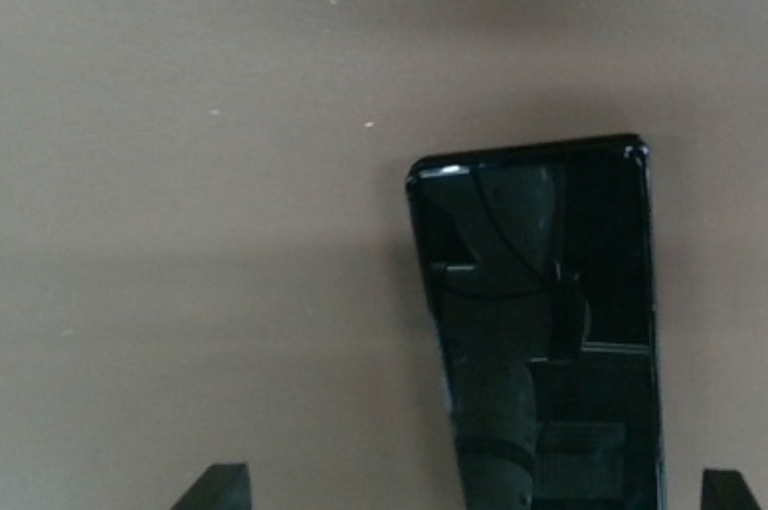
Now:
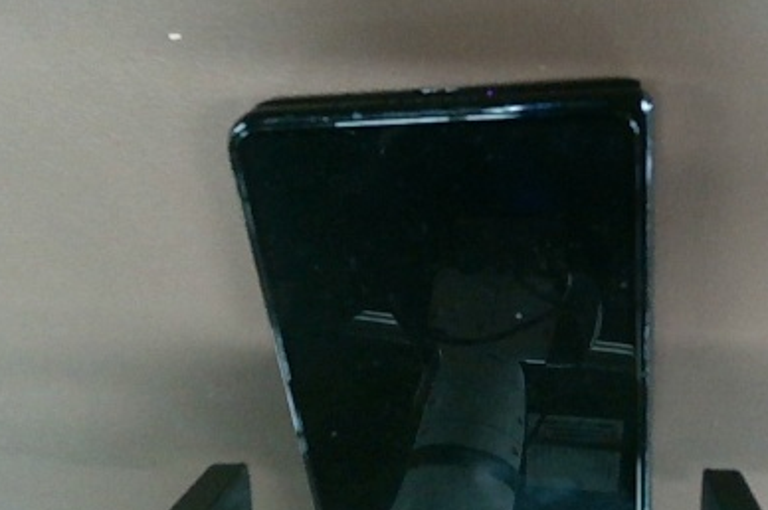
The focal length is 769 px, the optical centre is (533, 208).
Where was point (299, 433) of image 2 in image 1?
[439, 362]
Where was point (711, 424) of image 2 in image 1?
[695, 346]
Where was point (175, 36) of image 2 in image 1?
[369, 124]
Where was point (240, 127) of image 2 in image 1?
[410, 178]
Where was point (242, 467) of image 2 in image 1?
on the gripper
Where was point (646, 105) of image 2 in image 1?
[644, 151]
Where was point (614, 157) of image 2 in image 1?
[628, 181]
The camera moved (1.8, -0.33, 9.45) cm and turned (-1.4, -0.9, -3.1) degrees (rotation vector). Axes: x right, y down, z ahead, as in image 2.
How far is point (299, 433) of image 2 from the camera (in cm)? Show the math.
Match in image 1: (439, 362)
Lens distortion: small
Without the rotation = (439, 362) rotated by (1.4, 0.9, 3.1) degrees = (444, 337)
Shift in x = 444 − 299 = 145 px
Pixels from centre = 444 − 533 = -89 px
Depth = (focal length × move right − pixels from centre × move ahead) ÷ shift = (769 × 1.8 − (-89) × 9.45) ÷ 145 = (1384.2 − (-841.05)) ÷ 145 = 2225.25 ÷ 145 = 15.3 cm
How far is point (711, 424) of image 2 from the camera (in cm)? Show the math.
Match in image 1: (695, 346)
Lens distortion: small
Without the rotation = (695, 346) rotated by (1.4, 0.9, 3.1) degrees = (700, 336)
Shift in y = 336 − 424 = -88 px
Pixels from centre = 336 − 208 = 128 px
Depth = (focal length × move down − pixels from centre × move ahead) ÷ shift = (769 × (-0.33) − 128 × 9.45) ÷ (-88) = (-253.77 − 1209.6) ÷ (-88) = -1463.37 ÷ (-88) = 16.6 cm
